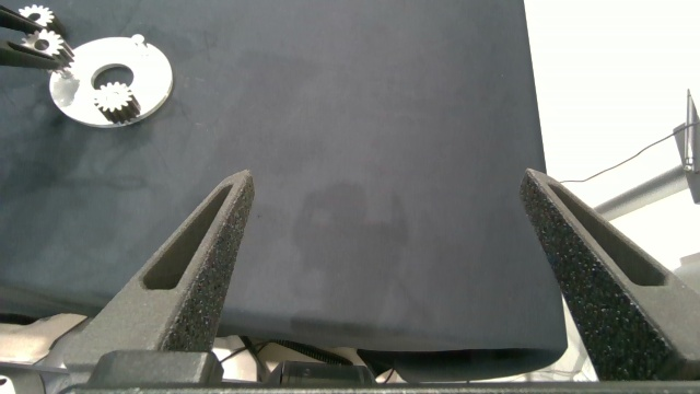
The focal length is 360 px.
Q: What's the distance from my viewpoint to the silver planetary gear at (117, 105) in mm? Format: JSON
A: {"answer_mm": 399}
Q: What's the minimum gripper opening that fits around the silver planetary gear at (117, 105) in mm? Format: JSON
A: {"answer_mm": 38}
